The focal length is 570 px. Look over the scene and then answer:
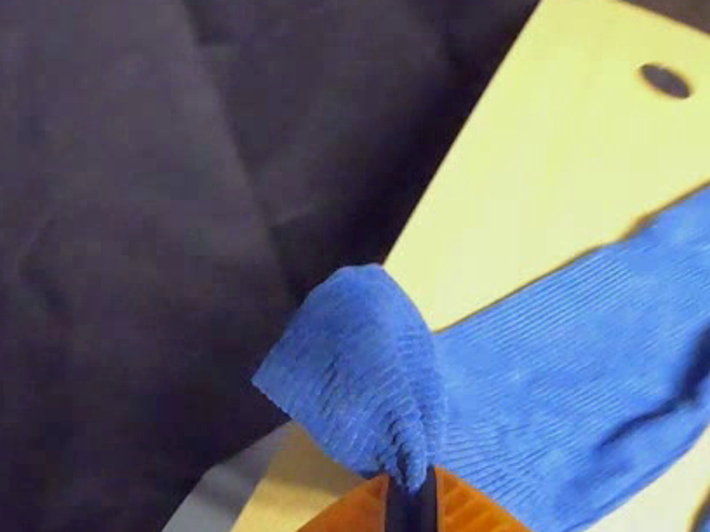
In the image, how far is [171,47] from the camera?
16.77 inches

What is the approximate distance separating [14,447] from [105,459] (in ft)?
0.46

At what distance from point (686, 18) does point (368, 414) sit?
1.744 feet

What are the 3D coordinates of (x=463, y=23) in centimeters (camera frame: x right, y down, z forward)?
(11.9, -32.1, 58.0)

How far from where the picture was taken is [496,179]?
1.299ft

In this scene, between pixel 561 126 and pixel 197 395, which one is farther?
pixel 197 395

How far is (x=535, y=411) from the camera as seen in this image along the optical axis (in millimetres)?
286

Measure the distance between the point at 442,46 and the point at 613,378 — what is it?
51.2 cm

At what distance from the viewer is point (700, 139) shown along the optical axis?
40.6cm

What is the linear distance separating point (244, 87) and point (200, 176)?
10.8 cm

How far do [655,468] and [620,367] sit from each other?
0.07 m

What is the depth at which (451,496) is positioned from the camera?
0.402 feet

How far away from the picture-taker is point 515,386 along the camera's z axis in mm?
296

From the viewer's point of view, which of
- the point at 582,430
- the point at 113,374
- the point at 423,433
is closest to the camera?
the point at 423,433

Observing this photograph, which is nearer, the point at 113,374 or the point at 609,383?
the point at 609,383

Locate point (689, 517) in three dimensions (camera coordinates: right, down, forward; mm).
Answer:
(184, 160, 240)

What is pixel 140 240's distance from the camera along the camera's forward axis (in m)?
0.50

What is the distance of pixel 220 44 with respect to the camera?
46.3 centimetres

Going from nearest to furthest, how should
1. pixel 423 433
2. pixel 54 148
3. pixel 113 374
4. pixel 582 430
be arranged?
pixel 423 433 → pixel 582 430 → pixel 54 148 → pixel 113 374

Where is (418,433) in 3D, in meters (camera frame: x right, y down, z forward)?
(0.016, 0.051, 0.142)

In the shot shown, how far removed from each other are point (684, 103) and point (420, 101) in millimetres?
344

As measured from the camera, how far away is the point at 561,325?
1.031ft

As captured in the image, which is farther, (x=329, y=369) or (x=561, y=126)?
(x=561, y=126)
